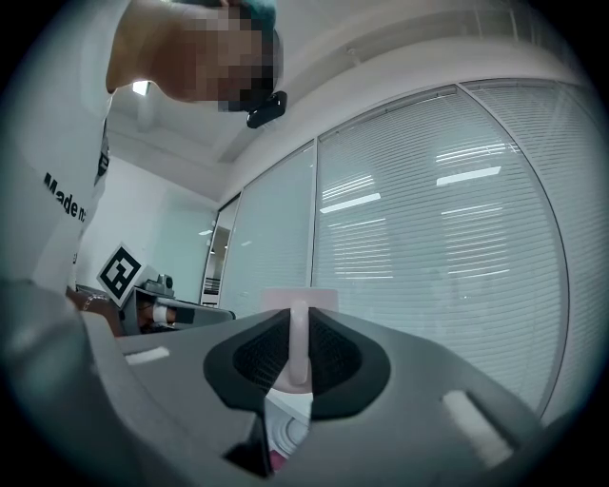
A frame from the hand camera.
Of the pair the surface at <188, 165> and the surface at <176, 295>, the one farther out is the surface at <188, 165>.
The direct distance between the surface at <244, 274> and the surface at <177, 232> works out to 1.74 m.
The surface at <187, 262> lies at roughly 1.97 m from the camera.
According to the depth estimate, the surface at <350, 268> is 0.65 m from the camera.
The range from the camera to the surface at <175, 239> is 1.86 m.
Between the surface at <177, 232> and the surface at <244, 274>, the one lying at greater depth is the surface at <177, 232>.
